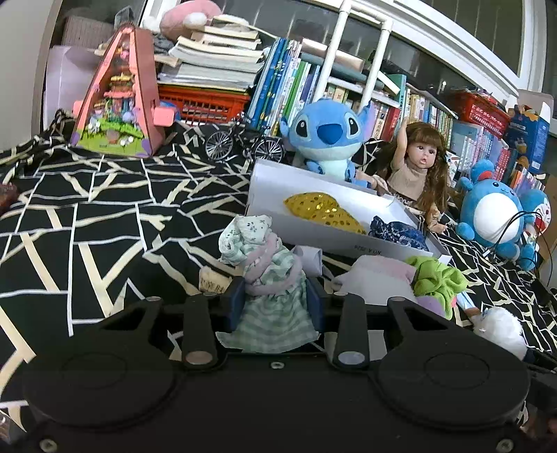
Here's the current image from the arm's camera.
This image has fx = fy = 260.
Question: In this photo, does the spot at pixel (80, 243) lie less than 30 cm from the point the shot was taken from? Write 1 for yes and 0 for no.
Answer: 1

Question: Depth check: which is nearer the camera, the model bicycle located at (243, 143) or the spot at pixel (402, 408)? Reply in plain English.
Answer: Should be the spot at pixel (402, 408).

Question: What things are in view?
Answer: A pink toy house, a model bicycle, plush toys, a doll, a white box, books and a black gripper.

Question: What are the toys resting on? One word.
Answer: Table

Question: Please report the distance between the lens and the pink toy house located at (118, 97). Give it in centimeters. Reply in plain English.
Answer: Around 36.7 cm.

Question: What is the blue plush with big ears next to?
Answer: A long-haired doll

